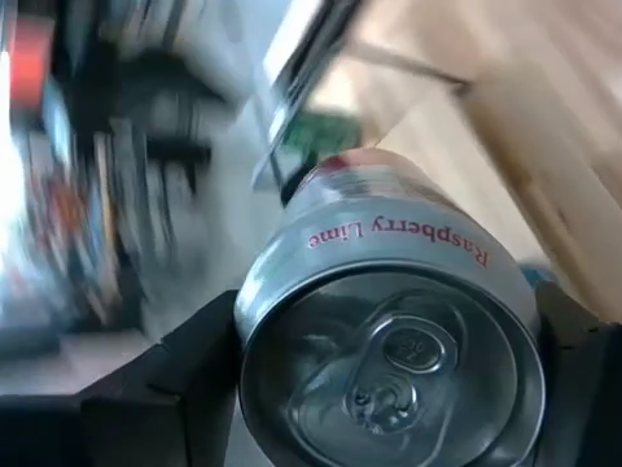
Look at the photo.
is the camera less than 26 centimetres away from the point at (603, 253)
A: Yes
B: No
B
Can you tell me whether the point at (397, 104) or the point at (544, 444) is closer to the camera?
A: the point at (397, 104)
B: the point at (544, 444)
B
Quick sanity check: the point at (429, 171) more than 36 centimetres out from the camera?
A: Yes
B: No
A
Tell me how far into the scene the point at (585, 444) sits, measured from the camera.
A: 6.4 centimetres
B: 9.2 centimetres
A
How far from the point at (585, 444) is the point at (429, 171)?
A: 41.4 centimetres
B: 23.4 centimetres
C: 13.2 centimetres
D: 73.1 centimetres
A
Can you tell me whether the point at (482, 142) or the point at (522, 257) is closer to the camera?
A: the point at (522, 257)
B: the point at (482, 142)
A
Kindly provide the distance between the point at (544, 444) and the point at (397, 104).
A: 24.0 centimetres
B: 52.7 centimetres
B
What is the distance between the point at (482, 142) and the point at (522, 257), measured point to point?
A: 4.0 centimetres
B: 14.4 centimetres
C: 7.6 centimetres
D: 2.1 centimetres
B
